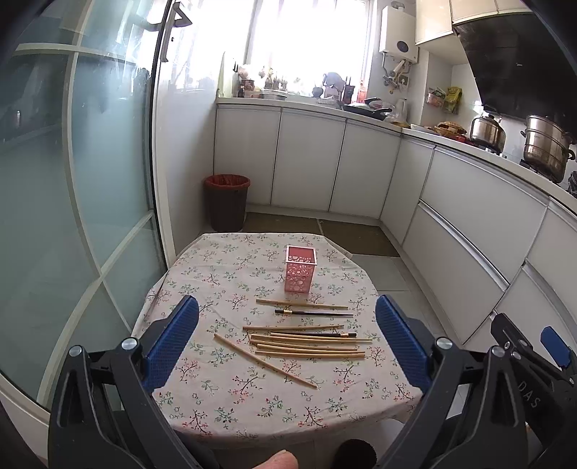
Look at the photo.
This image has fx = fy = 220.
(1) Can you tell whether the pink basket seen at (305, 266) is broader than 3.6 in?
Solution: Nope
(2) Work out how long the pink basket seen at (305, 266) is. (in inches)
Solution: About 4.8 in
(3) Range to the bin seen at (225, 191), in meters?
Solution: About 1.142 m
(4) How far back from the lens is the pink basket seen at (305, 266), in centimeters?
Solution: About 54.7 cm
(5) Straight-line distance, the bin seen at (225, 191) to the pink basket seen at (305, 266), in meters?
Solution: About 0.774 m
